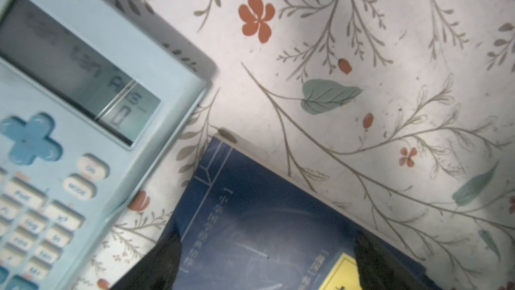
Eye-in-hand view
The left/right displacement of the yellow label at [341, 289] relative to the tool tip is 42 mm to the right.
